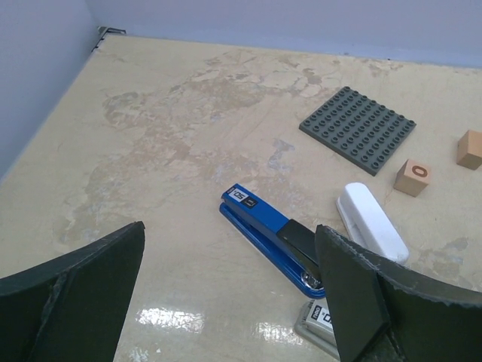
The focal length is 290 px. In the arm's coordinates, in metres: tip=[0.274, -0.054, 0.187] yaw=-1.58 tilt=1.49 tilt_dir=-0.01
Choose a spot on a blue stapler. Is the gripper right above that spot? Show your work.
Blue stapler: at (283, 240)
Where the gripper would land: (232, 314)
Gap right in the picture: about 0.048 m
Gap up in the picture: about 0.054 m
Picture right, in the arm's axes = (cos(yaw), sin(yaw)) = (cos(-1.58), sin(-1.58)) = (-0.009, -1.000)
Picture up, in the arm's axes = (-sin(yaw), cos(yaw)) = (1.000, -0.009)
Move = gap right * picture right + gap up * picture up = 0.048 * (-0.009, -1.000) + 0.054 * (1.000, -0.009) = (0.054, -0.048) m
Target = tip + move = (0.274, -0.054) + (0.054, -0.048) = (0.328, -0.102) m
Distance to move = sqrt(0.054^2 + (-0.048)^2) = 0.072 m
Lined up (within 0.02 m)? 0.072 >= 0.02, so no
